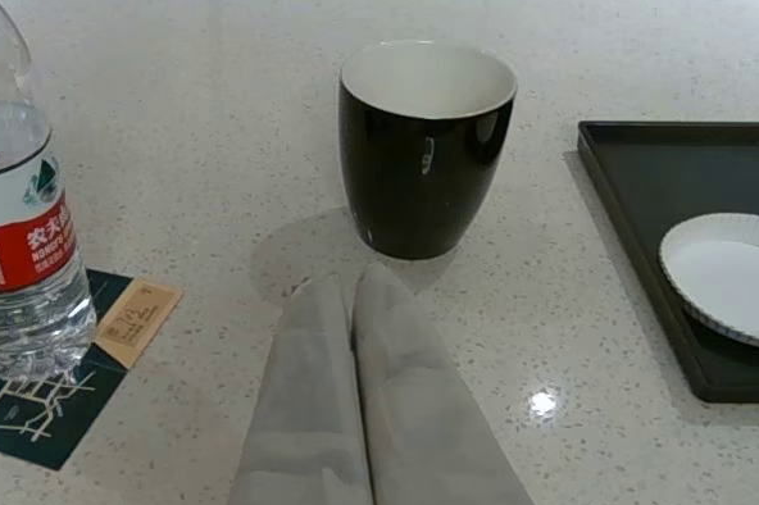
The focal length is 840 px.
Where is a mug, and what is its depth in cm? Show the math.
Pixel: (427, 90)
Edge pixels: (427, 41), (427, 258)
Size in the image = 258 - 41 = 217 px
Physical size ≈ 12.3 cm
Depth = focal length * physical size / size in the image = 840 * 12.3 / 217 = 47.6 cm
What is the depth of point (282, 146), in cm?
57.7
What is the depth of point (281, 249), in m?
0.490
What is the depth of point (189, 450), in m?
0.378
